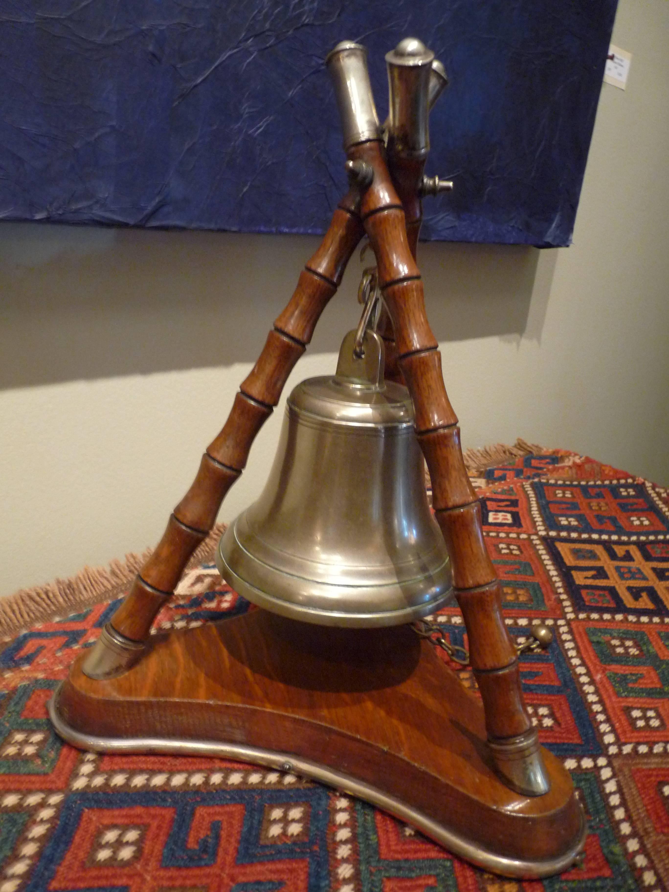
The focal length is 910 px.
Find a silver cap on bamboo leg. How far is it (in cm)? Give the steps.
Location: (408, 97)
Opposite edges: (407, 157), (410, 38)
Size in the image = sqrt((410 - 407)**2 + (157 - 38)**2) = 119 px
True size ~ 5.0 cm
Distance from the camera = focal length * true size / size in the image = 910 * 5.0 / 119 = 38.2 cm
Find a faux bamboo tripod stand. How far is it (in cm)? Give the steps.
Location: (207, 697)
Opposite edges: (332, 54), (357, 791)
Size in the image = sqrt((357 - 332)**2 + (791 - 54)**2) = 737 px
True size ~ 33.8 cm
Distance from the camera = focal length * true size / size in the image = 910 * 33.8 / 737 = 41.7 cm
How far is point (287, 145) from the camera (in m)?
0.57
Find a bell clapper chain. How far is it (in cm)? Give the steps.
Location: (463, 655)
Opposite edges: (415, 631), (550, 642)
Size in the image = sqrt((550 - 415)**2 + (642 - 631)**2) = 135 px
True size ~ 7.4 cm
Distance from the camera = focal length * true size / size in the image = 910 * 7.4 / 135 = 49.9 cm
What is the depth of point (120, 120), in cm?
49.5
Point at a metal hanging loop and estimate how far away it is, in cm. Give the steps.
Location: (368, 309)
Opposite edges: (359, 359), (373, 267)
Size in the image = sqrt((373 - 359)**2 + (359 - 267)**2) = 93 px
True size ~ 4.4 cm
Distance from the camera = focal length * true size / size in the image = 910 * 4.4 / 93 = 43.1 cm
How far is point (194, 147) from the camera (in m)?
0.53
